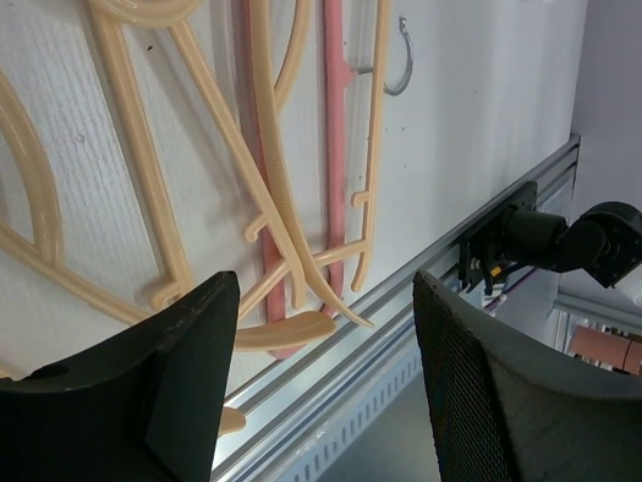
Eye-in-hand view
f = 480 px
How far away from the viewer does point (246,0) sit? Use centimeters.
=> 22.1 cm, roughly.
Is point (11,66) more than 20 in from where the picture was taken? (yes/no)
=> No.
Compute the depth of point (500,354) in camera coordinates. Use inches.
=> Roughly 3.3 in.
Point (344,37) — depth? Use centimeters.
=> I'd say 28.3 cm.
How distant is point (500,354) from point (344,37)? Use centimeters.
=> About 24.5 cm apart.
